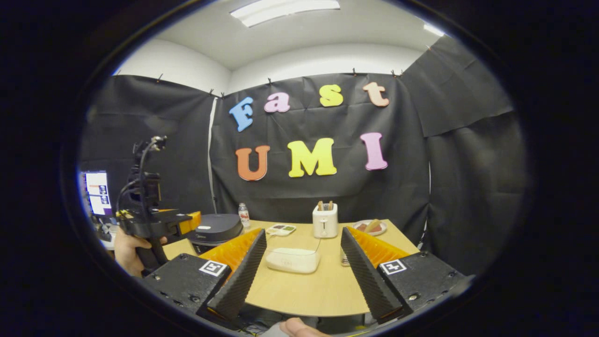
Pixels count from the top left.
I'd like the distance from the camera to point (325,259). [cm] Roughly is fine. ~51 cm.
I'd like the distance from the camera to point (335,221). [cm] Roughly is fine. ~73 cm.
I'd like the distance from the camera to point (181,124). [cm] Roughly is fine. ~102 cm.
